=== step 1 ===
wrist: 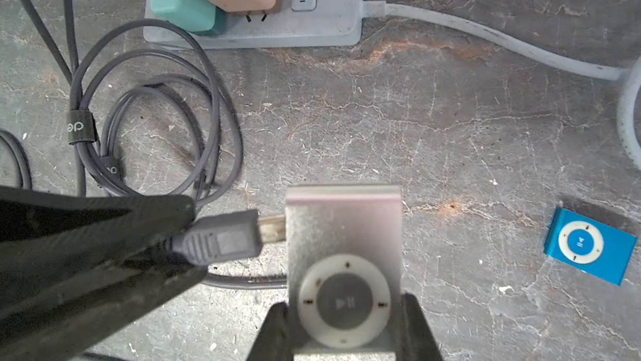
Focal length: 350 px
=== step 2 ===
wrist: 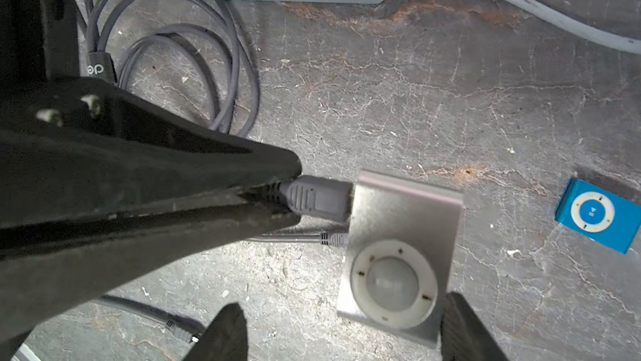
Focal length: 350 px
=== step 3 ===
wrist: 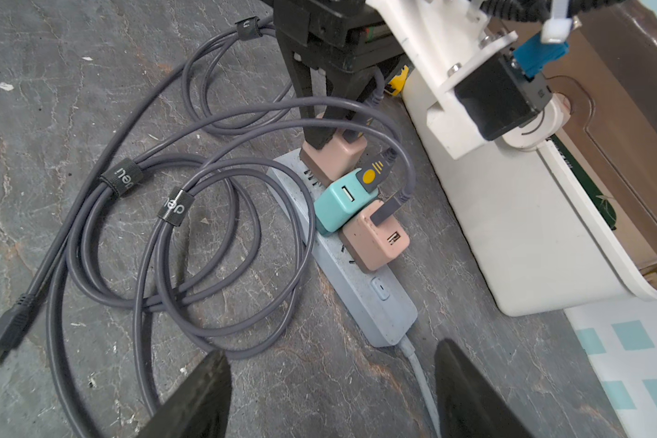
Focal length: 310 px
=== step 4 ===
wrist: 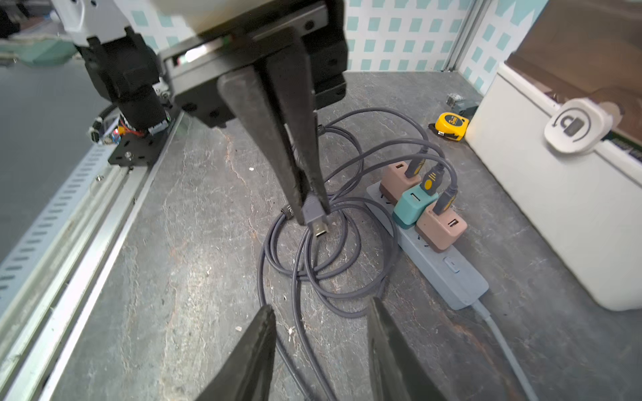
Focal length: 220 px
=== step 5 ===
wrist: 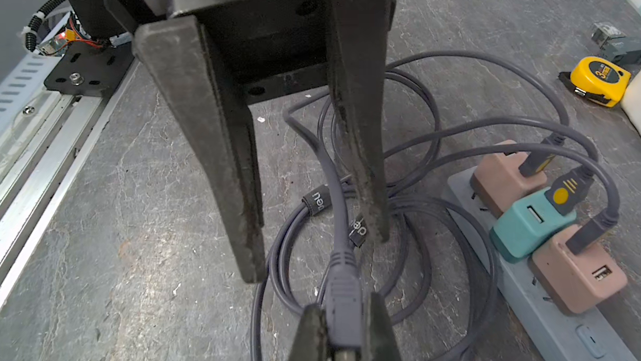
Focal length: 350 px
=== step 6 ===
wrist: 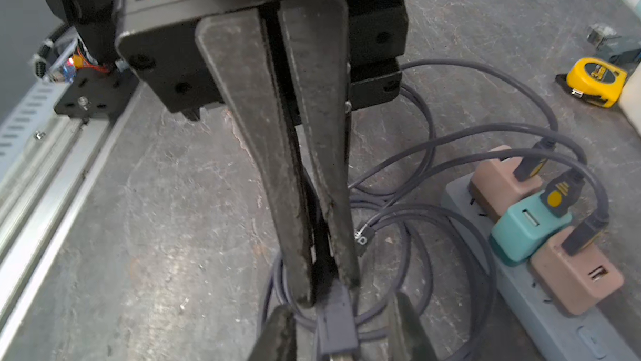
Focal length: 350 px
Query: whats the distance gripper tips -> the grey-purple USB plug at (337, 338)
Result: 8 mm
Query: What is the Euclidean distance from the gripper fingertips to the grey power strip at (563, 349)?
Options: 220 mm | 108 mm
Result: 220 mm
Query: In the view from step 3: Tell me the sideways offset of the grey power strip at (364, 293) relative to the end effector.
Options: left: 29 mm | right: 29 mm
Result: right: 29 mm
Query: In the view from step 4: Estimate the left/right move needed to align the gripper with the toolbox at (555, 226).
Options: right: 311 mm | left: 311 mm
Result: right: 311 mm
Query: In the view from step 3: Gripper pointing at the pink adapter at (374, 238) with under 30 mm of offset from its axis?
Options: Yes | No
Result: No
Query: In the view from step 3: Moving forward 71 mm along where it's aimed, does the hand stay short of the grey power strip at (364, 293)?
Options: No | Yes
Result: Yes
